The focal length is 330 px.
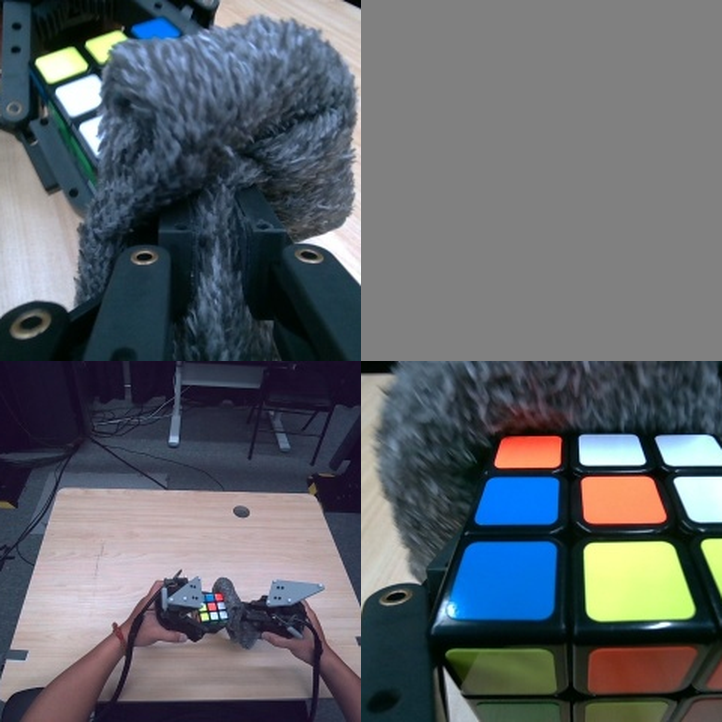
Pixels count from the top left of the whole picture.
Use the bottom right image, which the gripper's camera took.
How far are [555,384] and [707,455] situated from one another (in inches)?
1.89

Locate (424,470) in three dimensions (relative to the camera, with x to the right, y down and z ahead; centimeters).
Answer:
(-3.7, -2.3, 10.8)

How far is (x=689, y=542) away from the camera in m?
0.07

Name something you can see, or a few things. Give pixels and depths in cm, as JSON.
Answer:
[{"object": "puzzle cube", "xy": [636, 548], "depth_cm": 6.5}]

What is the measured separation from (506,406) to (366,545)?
0.702 feet

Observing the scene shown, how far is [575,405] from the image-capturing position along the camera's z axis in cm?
9.9

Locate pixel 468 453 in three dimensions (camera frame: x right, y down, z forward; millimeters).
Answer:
(-23, -28, 105)

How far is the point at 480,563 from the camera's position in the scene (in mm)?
67

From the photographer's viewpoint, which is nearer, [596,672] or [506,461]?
[596,672]

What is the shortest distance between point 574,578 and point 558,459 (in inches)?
1.52

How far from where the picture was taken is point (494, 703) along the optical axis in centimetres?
7.7

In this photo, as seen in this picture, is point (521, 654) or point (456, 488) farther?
point (456, 488)

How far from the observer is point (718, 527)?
0.220 ft

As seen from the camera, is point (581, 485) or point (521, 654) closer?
point (521, 654)

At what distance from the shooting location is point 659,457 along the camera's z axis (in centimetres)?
8.5

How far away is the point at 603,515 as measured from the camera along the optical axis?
0.07 metres

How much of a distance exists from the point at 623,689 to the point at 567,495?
0.149 ft

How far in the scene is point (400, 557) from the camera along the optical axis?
0.833ft
